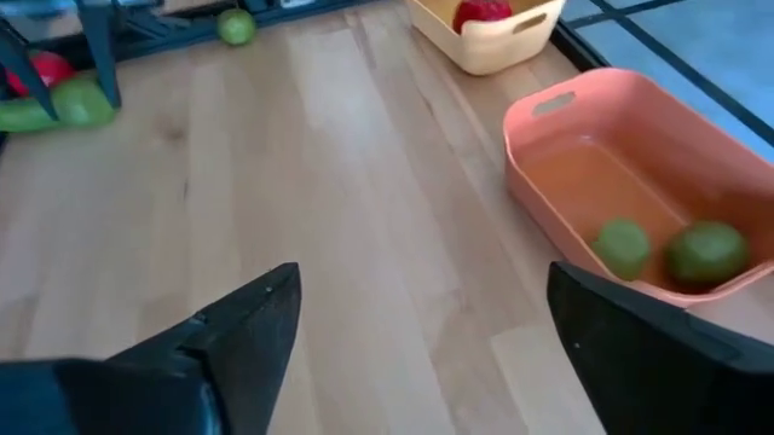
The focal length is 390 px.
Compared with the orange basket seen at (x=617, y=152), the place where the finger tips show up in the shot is lower.
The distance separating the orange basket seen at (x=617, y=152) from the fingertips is 14 in.
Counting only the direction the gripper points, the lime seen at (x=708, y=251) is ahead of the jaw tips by 6 in.
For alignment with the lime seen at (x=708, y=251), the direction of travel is right.
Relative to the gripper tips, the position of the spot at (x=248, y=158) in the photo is higher.
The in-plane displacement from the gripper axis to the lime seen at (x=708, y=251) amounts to 9 in to the right and 3 in down.
